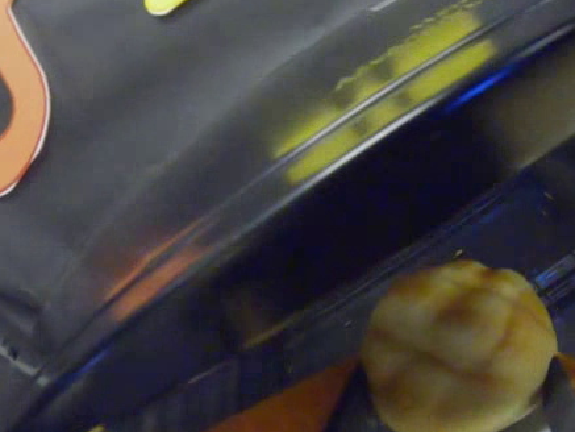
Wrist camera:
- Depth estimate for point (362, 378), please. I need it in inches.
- 5.4 inches
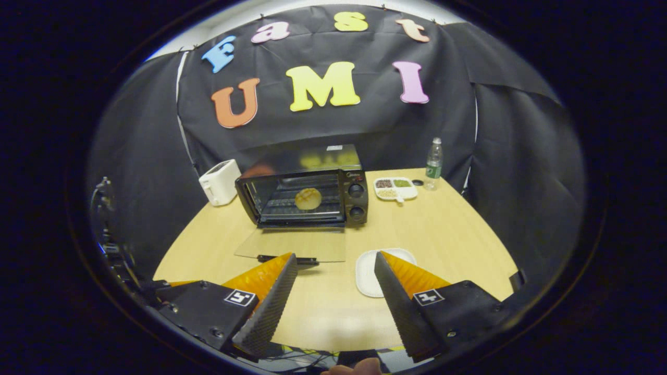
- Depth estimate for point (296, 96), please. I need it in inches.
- 27.4 inches
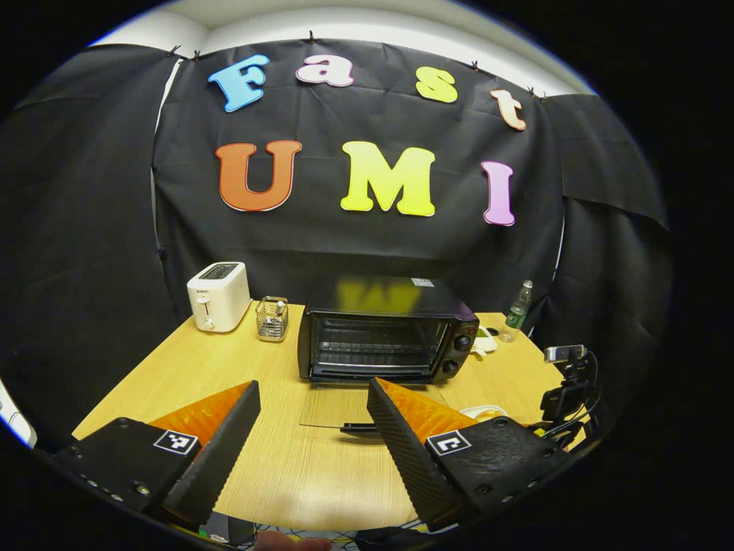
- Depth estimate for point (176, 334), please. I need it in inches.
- 19.4 inches
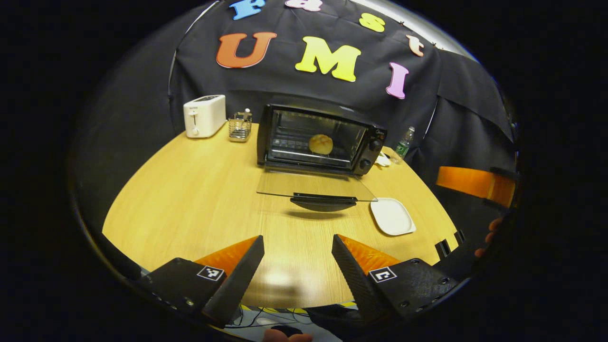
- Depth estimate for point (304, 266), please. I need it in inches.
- 8.5 inches
